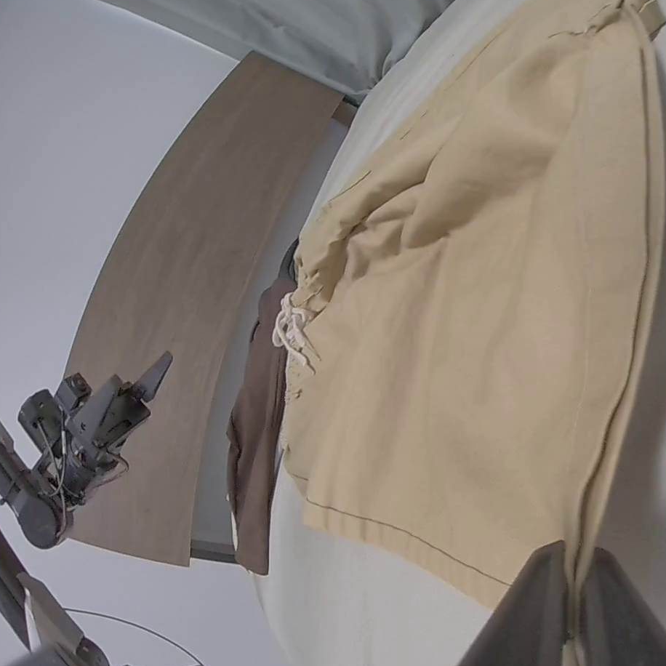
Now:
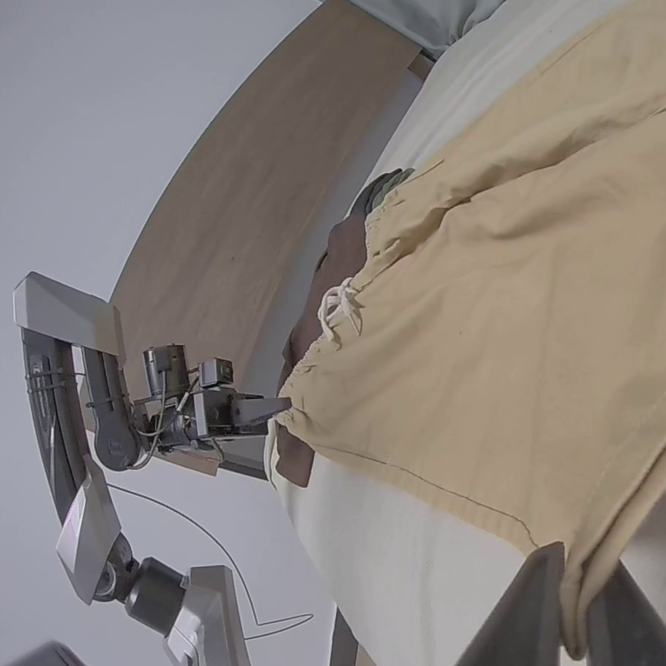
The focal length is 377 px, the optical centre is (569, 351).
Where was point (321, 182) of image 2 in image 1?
[254, 246]
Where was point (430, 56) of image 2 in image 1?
[353, 102]
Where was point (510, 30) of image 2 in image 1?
[420, 63]
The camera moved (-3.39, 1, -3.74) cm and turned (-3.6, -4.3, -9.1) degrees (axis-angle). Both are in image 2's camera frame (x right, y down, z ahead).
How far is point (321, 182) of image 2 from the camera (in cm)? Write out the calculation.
Match in image 1: (254, 246)
Lens distortion: too large to triangulate
Estimated depth ≈ 89.4 cm
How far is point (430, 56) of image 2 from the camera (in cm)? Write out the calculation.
Match in image 1: (353, 102)
Lens distortion: too large to triangulate
Estimated depth ≈ 112.1 cm
